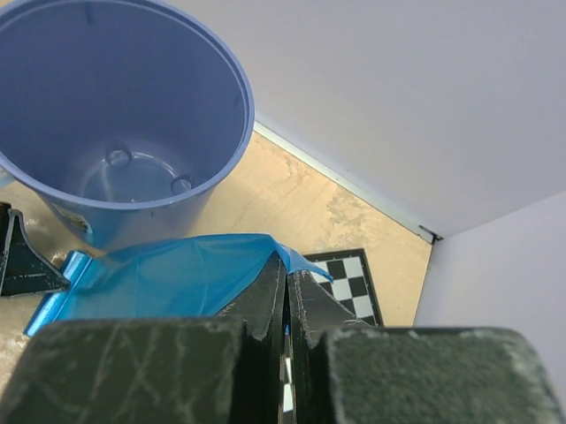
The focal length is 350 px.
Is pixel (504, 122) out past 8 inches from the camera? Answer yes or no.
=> yes
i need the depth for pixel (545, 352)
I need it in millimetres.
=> Estimated at 447 millimetres.
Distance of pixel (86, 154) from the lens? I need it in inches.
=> I'd estimate 19.4 inches.
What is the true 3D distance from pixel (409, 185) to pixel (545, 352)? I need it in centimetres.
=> Approximately 36.0 centimetres.
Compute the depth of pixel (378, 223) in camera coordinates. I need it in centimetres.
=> 72.8 centimetres.
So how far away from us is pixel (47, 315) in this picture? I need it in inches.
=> 17.3 inches, roughly.
